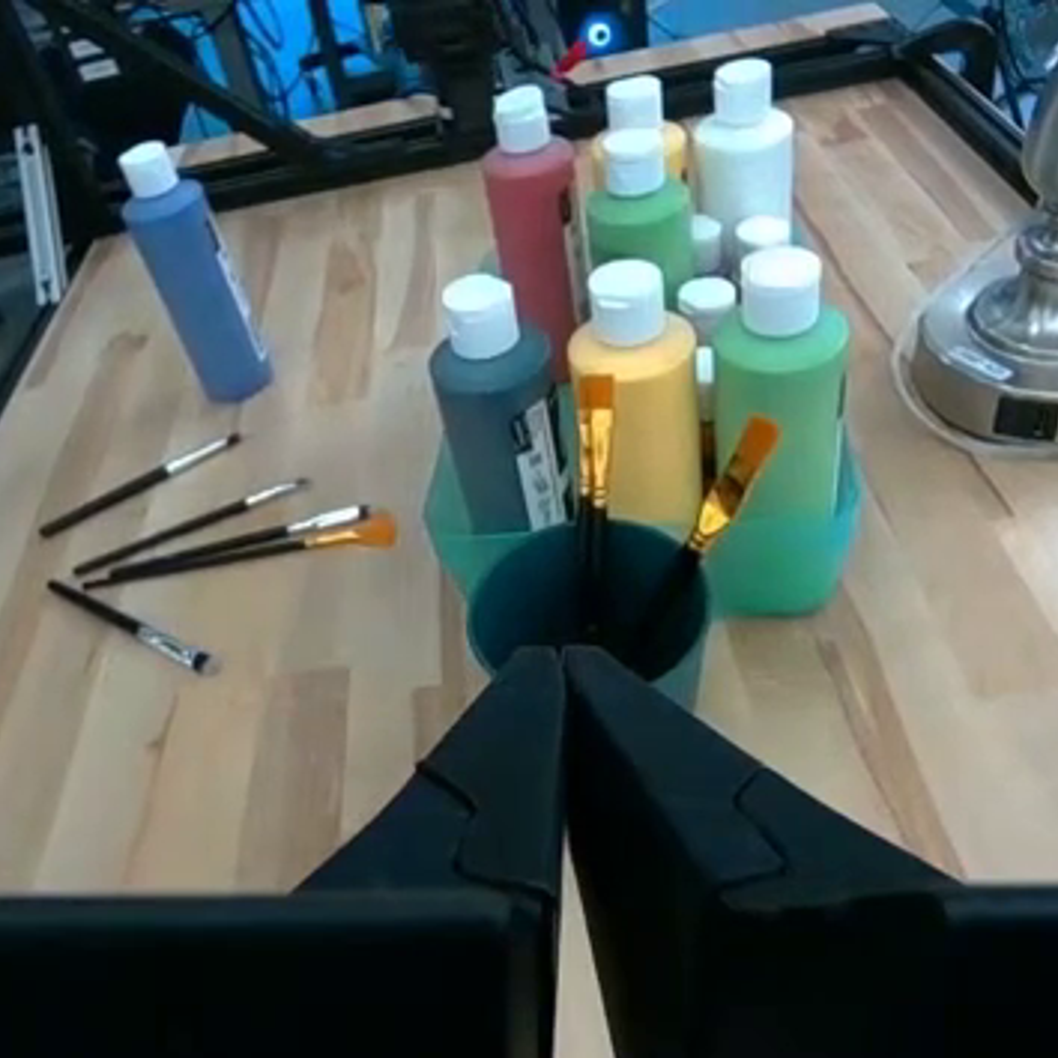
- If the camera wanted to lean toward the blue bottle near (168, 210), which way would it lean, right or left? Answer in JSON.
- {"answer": "left"}
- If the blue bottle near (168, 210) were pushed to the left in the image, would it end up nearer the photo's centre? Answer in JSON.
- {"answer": "no"}
